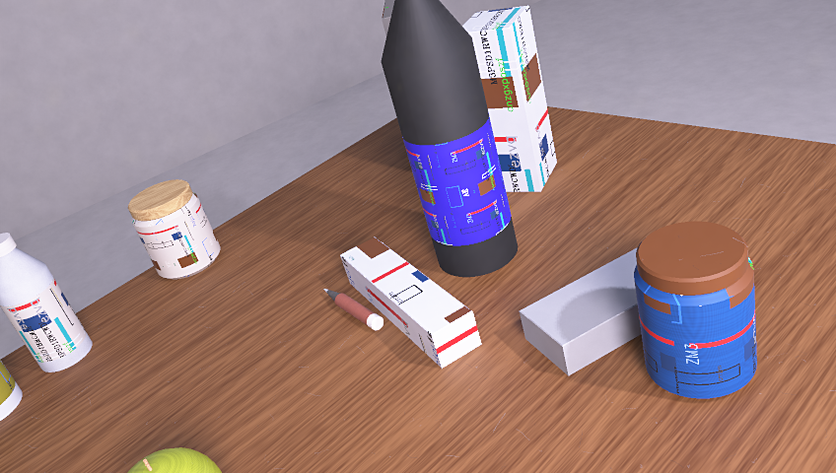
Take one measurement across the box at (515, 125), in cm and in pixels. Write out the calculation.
True size: about 21.2 cm
Edge pixels: (494, 10), (527, 191)
Apparent size = sqrt((527 - 494)^2 + (191 - 10)^2) = 184 px
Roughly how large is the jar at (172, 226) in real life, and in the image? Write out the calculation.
True size: about 12.2 cm
Edge pixels: (152, 185), (196, 273)
Apparent size = sqrt((196 - 152)^2 + (273 - 185)^2) = 98 px
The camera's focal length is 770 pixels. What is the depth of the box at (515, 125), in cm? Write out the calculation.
Distance from the camera = focal length * true size / apparent size = 770 * 21.2 / 184 = 88.7 cm
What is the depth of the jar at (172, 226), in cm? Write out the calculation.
Distance from the camera = focal length * true size / apparent size = 770 * 12.2 / 98 = 95.9 cm
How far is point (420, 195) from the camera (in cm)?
78.5
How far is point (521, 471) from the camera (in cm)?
57.3
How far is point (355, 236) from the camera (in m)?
0.938
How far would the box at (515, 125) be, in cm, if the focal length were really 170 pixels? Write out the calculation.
Distance from the camera = focal length * true size / apparent size = 170 * 21.2 / 184 = 19.6 cm
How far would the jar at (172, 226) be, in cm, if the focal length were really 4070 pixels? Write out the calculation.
Distance from the camera = focal length * true size / apparent size = 4070 * 12.2 / 98 = 506.7 cm
